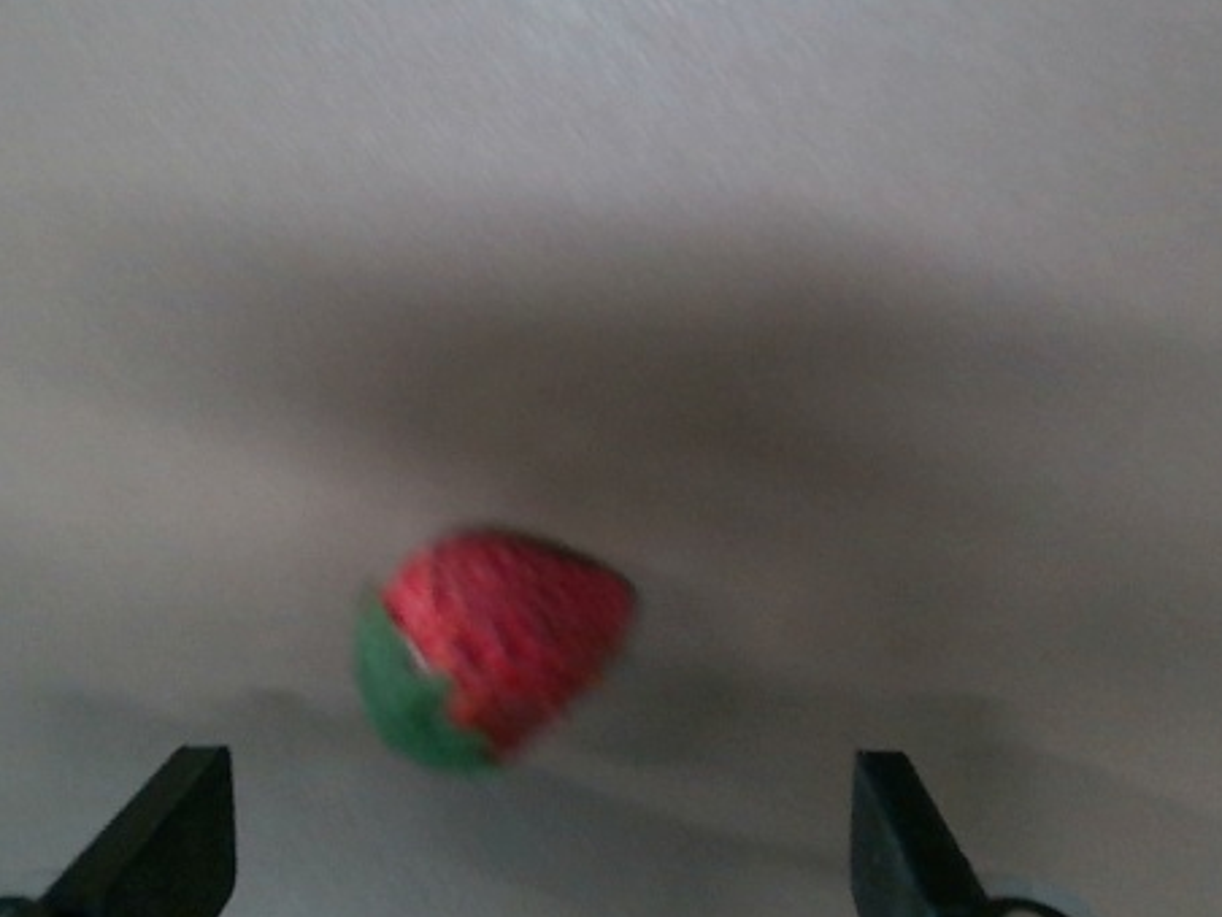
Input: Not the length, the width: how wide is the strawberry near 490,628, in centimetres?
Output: About 3.6 centimetres, judging by the image.
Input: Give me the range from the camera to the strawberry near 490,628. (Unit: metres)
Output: Around 0.142 metres.
